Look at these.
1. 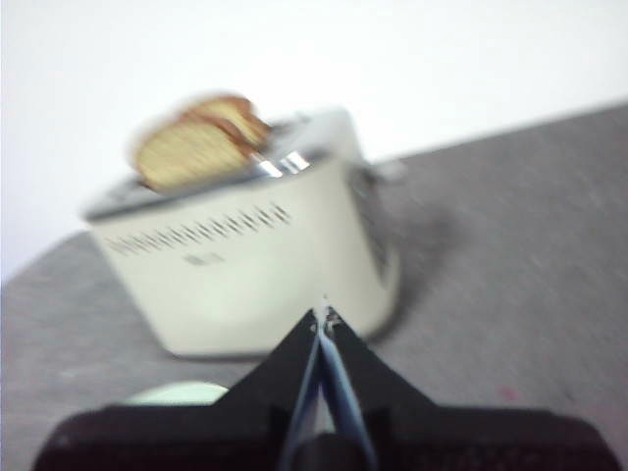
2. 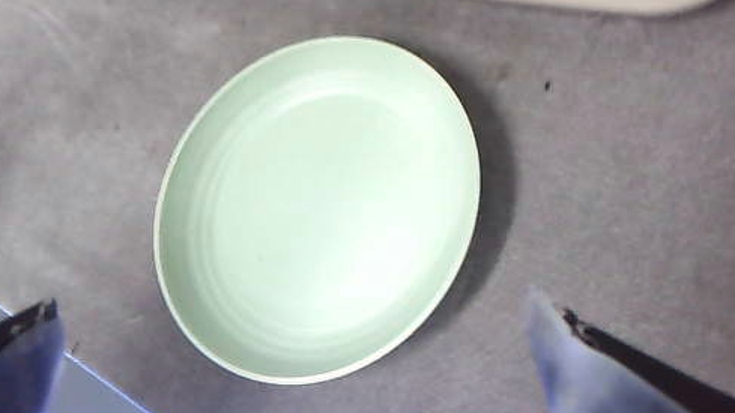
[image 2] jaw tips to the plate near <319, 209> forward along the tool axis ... 24 cm.
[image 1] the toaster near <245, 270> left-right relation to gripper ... Left.
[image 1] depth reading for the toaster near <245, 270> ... 36 cm.
